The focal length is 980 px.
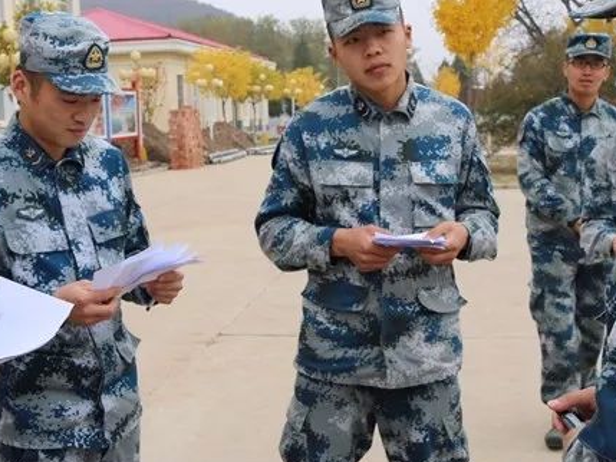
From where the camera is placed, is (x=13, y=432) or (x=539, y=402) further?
(x=539, y=402)

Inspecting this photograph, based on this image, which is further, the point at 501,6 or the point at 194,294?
the point at 501,6

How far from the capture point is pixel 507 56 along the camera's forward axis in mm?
29172

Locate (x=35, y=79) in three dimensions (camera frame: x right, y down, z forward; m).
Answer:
(-0.69, -0.38, 2.47)

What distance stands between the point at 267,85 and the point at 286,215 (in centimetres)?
5116

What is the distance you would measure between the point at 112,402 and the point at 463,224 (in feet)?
3.66

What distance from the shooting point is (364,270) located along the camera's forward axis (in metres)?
2.72

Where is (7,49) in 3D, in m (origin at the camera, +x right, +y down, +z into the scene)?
(-4.90, -2.96, 15.85)

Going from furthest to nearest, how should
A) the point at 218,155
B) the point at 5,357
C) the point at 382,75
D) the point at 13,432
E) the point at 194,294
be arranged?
1. the point at 218,155
2. the point at 194,294
3. the point at 382,75
4. the point at 13,432
5. the point at 5,357

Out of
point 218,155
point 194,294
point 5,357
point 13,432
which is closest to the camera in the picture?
point 5,357

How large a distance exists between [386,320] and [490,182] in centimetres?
62

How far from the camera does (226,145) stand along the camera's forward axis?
35979 millimetres

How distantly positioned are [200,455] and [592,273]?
6.83 ft

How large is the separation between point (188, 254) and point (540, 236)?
2.97m

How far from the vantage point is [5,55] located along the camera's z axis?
52.5 feet

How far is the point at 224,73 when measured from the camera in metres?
42.1

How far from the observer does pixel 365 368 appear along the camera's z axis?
276 cm

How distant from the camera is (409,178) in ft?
9.39

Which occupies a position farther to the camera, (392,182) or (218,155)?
(218,155)

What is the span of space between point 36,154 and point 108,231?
0.91 feet

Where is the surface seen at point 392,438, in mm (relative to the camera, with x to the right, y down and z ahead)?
(245, 602, 2838)

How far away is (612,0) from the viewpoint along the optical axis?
1527 mm

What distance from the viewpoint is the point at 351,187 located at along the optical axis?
2870 millimetres
